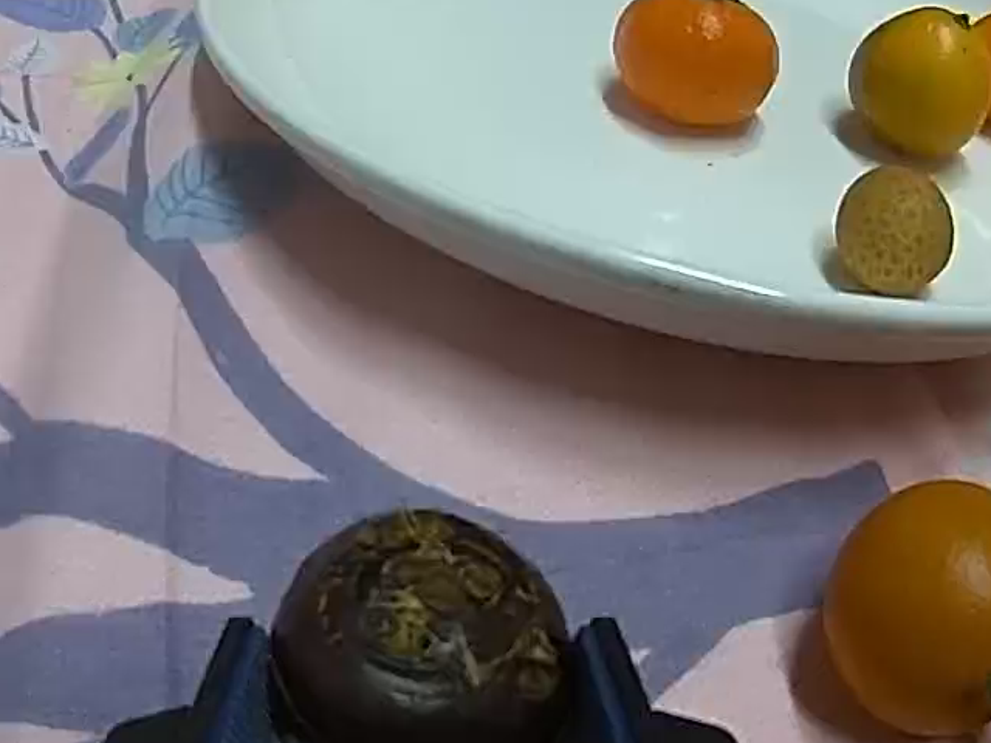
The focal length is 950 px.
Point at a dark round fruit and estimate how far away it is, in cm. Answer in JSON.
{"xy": [420, 677], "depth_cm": 11.0}
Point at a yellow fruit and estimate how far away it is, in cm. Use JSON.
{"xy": [920, 76], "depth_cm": 18.7}
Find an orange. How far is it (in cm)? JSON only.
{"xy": [945, 587], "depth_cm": 10.9}
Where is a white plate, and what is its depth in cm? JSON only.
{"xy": [412, 13], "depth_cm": 25.0}
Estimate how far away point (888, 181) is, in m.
0.16
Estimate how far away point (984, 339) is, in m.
0.13
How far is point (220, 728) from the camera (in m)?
0.10
